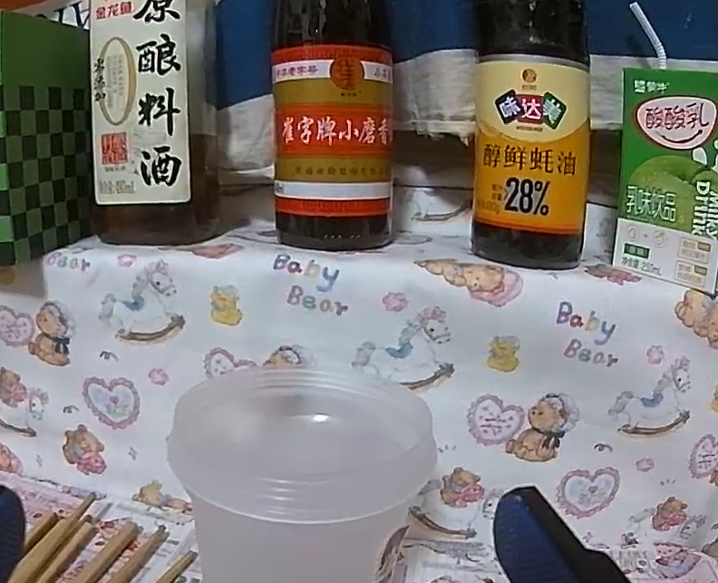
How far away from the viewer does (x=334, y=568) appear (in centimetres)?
16.7

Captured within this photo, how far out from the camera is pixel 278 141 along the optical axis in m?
0.275

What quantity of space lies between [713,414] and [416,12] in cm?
26.7

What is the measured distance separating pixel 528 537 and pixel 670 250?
0.709ft

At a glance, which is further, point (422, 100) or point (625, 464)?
point (422, 100)

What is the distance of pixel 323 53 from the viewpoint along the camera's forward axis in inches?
9.88

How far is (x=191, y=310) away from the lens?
0.847 ft

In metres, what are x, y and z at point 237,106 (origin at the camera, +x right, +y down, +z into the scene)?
(-0.066, -0.106, 0.298)

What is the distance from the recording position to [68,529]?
0.810ft

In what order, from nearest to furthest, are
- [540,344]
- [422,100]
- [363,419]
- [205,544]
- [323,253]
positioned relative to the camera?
[205,544], [363,419], [540,344], [323,253], [422,100]

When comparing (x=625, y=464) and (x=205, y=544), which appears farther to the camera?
(x=625, y=464)

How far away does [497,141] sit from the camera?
25.3cm

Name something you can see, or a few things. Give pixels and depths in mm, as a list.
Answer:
- empty translucent plastic cup (299, 519): 154 mm
- green milk carton (683, 179): 242 mm

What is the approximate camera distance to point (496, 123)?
0.826 ft

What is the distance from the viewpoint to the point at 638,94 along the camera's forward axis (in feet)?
0.824

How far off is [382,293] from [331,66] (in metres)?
0.111

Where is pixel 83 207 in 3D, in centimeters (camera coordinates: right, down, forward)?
(-15.8, -5.2, 29.3)

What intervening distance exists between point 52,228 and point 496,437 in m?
0.255
